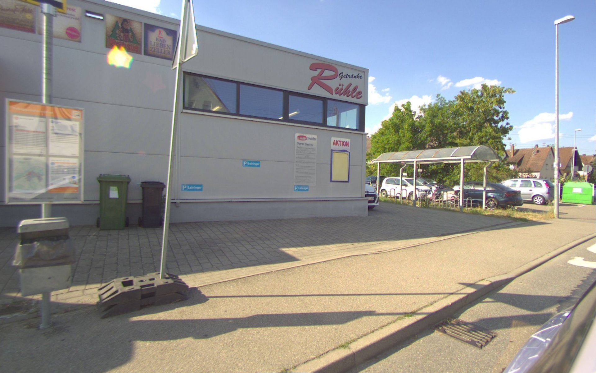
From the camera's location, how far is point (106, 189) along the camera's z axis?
19.7 ft

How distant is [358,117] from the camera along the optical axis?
10.4m

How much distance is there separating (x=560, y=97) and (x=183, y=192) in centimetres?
1547

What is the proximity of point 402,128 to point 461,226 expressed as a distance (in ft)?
109

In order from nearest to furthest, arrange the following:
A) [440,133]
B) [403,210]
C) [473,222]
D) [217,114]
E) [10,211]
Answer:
1. [10,211]
2. [217,114]
3. [473,222]
4. [403,210]
5. [440,133]

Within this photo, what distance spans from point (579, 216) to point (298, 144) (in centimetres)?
1305

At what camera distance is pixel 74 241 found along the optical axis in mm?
5004

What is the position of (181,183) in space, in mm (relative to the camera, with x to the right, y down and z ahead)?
(-2702, 11, 7402)

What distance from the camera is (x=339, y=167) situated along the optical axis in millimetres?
9704

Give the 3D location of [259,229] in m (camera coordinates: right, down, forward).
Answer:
(-0.77, 1.00, 6.92)

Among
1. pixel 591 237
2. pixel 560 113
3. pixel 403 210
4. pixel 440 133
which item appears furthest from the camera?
pixel 440 133

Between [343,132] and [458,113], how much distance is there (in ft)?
114

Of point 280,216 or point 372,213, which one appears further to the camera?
point 372,213

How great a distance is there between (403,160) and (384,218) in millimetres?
11141

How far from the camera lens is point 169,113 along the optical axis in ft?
23.8

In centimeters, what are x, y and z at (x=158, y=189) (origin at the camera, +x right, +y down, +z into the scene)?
(-287, 13, 653)

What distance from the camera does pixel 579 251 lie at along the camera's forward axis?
6.83m

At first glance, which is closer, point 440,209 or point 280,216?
point 280,216

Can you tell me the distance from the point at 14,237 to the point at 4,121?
2328mm

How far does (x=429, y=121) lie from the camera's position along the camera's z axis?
36087 mm

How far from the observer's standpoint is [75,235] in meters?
5.31

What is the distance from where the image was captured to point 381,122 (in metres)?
42.2

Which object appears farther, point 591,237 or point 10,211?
point 591,237
